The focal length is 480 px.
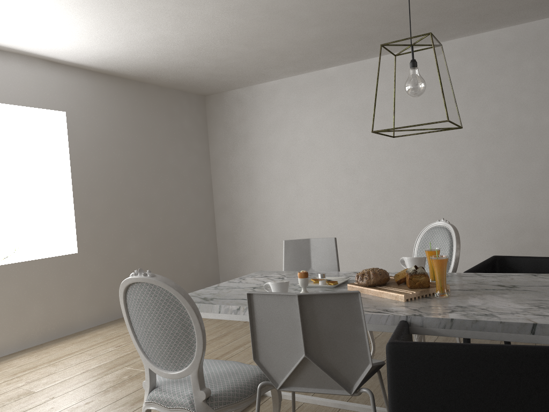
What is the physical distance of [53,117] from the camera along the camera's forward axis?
4.31 meters

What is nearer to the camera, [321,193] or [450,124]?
[450,124]

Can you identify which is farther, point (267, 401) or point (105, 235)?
point (105, 235)

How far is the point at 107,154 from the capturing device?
15.1 ft

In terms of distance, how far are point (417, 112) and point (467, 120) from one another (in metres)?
0.47

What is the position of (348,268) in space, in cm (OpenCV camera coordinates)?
(79, 67, 509)

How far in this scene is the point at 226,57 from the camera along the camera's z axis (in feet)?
14.5

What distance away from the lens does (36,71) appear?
13.2ft

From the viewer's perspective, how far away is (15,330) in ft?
12.2

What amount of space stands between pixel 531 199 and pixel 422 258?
94.8 inches

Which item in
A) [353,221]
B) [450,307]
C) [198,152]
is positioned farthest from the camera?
[198,152]

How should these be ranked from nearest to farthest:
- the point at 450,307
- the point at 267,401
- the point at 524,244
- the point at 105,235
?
the point at 450,307 → the point at 267,401 → the point at 524,244 → the point at 105,235

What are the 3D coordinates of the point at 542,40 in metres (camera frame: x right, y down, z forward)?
(2.30, -1.42, 4.07)

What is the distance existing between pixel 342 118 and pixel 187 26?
2.05 meters

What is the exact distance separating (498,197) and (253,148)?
269 cm

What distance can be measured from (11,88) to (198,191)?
2.37m

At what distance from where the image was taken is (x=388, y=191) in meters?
4.82

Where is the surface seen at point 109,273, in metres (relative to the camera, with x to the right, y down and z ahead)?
(-1.57, 0.65, 4.53)

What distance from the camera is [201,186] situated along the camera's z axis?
5775 mm

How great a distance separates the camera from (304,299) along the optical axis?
4.69ft

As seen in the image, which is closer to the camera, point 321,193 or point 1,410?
point 1,410

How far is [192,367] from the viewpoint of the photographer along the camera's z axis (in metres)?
1.61

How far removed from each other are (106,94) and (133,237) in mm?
1432
